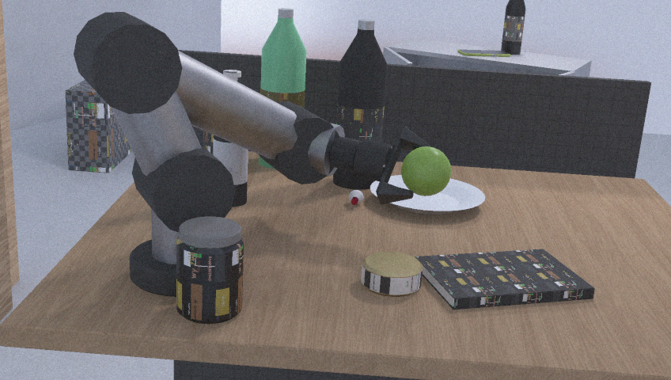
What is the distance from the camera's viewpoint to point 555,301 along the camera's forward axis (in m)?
1.184

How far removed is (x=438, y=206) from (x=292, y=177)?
324 millimetres

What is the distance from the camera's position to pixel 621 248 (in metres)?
1.395

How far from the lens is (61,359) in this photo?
258.0 centimetres

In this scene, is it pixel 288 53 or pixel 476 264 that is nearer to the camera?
pixel 476 264

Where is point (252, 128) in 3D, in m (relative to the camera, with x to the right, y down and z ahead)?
(-0.121, -0.089, 1.235)

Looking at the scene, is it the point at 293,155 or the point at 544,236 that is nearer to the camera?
the point at 293,155

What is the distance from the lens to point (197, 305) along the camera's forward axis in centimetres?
105.0

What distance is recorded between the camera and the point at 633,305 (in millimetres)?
1189

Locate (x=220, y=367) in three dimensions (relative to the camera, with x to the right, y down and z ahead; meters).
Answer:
(-0.283, 0.436, 2.098)

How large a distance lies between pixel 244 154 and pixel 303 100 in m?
0.279

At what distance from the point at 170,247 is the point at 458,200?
0.624m

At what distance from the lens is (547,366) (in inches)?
39.77

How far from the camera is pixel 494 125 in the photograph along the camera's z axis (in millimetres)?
1874

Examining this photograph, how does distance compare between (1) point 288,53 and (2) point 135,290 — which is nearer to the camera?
(2) point 135,290

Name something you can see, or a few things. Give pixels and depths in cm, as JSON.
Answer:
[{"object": "bottle", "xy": [361, 96], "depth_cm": 155.7}, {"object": "bulb", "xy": [356, 197], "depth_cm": 151.0}, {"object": "can", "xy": [392, 274], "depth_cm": 115.9}, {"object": "book", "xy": [502, 279], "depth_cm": 120.9}]

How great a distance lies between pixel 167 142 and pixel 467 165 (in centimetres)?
96.5

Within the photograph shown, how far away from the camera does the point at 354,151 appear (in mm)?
1330
